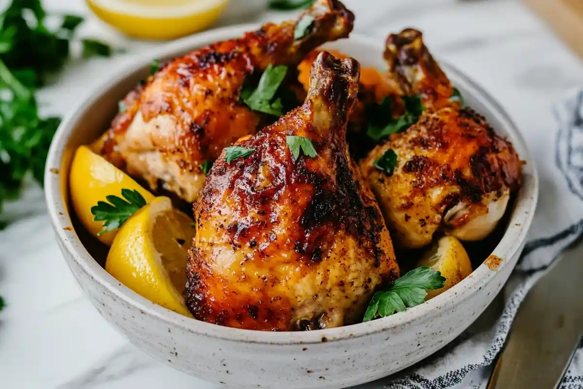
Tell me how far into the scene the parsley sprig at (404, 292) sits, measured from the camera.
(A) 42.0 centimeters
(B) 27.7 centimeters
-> A
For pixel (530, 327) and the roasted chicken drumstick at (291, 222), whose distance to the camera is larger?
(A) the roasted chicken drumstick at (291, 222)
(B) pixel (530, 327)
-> B
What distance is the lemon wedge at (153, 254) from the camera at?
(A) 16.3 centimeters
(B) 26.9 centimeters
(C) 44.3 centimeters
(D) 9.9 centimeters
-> C
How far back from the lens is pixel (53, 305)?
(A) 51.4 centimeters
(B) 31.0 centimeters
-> A
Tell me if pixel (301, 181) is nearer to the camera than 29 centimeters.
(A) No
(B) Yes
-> A
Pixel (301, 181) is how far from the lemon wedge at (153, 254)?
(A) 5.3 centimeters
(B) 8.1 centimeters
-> B
